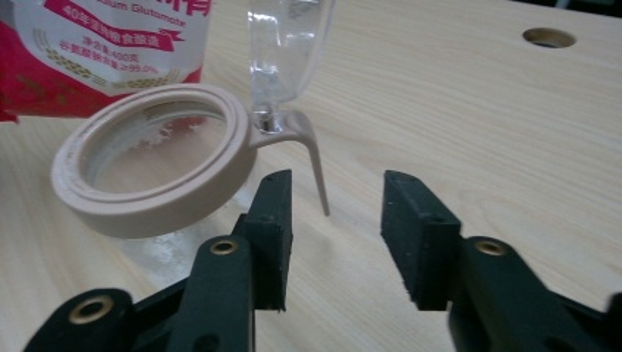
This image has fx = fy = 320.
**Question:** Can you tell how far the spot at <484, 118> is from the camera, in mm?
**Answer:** 262 mm

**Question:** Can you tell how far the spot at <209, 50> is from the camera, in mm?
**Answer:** 387 mm

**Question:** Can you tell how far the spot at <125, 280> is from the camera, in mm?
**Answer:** 188 mm

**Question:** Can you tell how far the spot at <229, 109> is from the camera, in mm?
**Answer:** 140 mm

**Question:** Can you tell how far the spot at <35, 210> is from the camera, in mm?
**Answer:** 234 mm

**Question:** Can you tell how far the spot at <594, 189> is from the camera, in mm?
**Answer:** 206 mm

